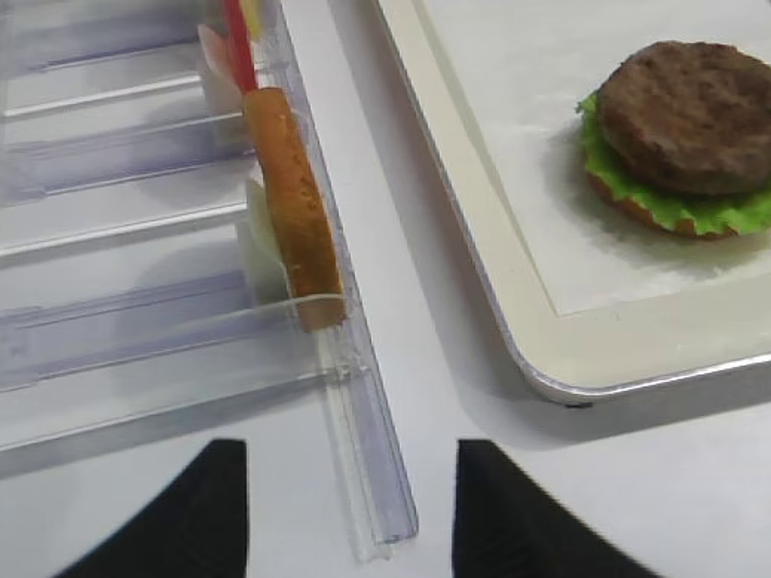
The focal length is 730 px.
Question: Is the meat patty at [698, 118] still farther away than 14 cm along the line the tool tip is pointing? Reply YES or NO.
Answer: YES.

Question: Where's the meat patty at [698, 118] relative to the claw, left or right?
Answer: Right.

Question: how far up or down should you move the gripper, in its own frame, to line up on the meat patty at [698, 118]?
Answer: 3.5 cm up.

